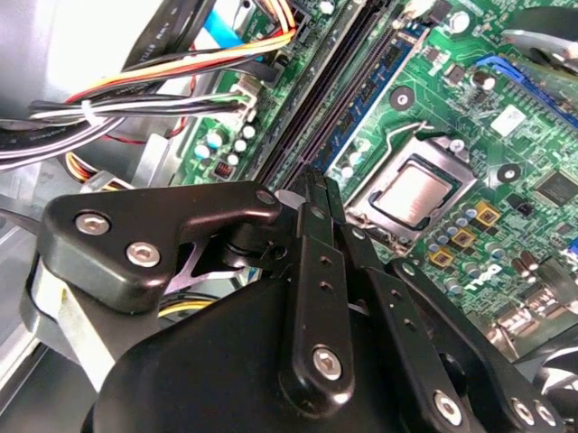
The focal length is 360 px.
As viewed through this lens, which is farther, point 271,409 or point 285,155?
point 285,155

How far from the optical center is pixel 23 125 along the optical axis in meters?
0.129

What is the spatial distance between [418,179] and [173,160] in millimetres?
138

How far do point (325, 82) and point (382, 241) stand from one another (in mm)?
101

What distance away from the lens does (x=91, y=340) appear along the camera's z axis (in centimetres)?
6.9

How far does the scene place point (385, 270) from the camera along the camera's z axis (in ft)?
0.403

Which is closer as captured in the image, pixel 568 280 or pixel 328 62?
pixel 328 62

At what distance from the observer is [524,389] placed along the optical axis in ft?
0.293

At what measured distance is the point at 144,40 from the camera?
11.7 cm

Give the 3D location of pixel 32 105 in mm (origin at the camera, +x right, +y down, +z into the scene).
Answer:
(-95, -40, 131)

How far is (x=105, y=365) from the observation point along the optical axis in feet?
0.217

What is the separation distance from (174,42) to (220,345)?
104 millimetres

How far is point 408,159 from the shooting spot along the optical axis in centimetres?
18.6

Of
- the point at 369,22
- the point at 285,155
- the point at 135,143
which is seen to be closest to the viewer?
the point at 369,22

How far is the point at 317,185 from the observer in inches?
6.13

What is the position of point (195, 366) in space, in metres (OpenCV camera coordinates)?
(-0.016, 0.026, 0.061)

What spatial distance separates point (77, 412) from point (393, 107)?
244mm

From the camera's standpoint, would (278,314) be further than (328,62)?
No

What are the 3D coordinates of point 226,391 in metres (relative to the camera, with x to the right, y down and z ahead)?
(-0.010, 0.030, 0.060)

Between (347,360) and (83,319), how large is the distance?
2.05 inches

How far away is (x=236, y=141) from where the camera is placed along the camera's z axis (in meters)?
0.181

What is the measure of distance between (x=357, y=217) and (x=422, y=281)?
0.093 meters

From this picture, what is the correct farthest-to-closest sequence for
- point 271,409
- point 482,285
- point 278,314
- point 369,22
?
point 482,285, point 369,22, point 278,314, point 271,409
